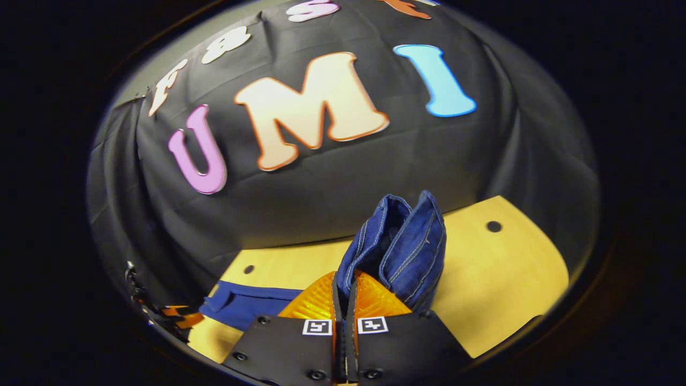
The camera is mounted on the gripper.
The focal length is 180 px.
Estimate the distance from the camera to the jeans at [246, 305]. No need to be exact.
Its depth is about 33 cm.
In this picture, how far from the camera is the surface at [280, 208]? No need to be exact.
Estimated at 47 cm.
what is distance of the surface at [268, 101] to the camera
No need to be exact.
I'd say 30 cm.
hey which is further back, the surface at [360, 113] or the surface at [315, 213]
The more distant is the surface at [315, 213].
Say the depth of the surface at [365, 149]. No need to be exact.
Maybe 37 cm.
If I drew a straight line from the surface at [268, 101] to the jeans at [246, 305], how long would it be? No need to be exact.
Approximately 61 cm.
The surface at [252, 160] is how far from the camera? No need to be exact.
It's roughly 38 cm from the lens.
